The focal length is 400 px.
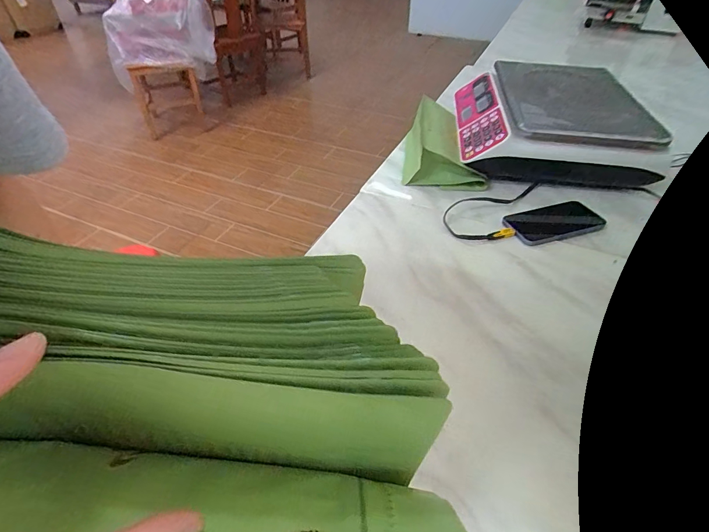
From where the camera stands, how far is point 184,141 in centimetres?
235.3

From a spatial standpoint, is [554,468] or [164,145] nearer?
[554,468]

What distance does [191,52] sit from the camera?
2.064 m

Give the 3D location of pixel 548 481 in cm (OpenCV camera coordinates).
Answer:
(16.9, 18.8, 34.6)

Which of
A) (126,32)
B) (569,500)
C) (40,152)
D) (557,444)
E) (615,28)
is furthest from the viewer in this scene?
(126,32)

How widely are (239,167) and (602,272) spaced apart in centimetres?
198.4

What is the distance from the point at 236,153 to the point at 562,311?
2.101 metres

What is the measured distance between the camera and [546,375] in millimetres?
423

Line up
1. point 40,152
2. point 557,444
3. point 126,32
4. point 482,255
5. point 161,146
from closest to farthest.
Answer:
point 40,152 < point 557,444 < point 482,255 < point 126,32 < point 161,146

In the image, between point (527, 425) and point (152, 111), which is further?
point (152, 111)

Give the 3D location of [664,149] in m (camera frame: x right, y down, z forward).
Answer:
(0.482, -0.180, 0.615)

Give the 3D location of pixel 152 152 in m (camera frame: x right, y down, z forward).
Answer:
(-1.150, -0.649, 2.257)

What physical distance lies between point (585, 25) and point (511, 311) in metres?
1.732

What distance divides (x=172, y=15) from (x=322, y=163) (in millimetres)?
1001

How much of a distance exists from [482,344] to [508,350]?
0.029 m

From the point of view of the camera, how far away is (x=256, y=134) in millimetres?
2431

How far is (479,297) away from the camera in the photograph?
0.500 meters

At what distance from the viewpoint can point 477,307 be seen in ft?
1.601

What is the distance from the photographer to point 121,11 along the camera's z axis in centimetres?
192.5

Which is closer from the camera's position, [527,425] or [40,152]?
[40,152]

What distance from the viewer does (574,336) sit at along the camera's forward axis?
46.0 centimetres

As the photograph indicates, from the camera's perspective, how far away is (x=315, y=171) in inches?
85.63

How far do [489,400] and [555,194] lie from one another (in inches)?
16.73
